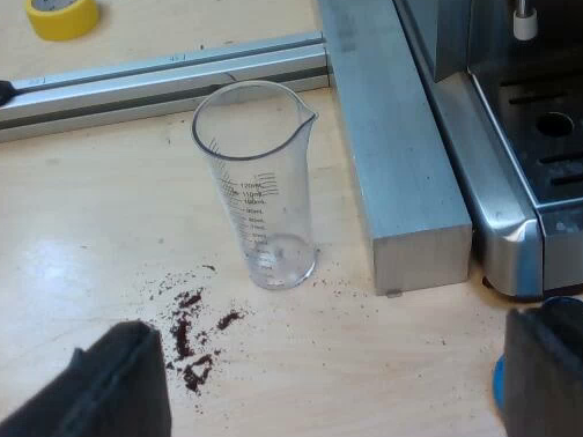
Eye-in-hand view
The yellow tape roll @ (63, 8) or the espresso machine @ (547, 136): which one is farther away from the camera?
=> The yellow tape roll
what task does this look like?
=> Looks like something to do with making coffee, though the exact step isn't clear.
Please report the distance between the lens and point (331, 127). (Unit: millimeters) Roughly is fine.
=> Approx. 481 mm
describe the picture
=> A clear measuring cup stands on a light wooden surface near some spilled dark grounds, with metal bars behind and beside it, part of a metal machine on the right, and dark gripper fingers at the bottom edges.
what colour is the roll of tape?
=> The roll of tape is yellow.
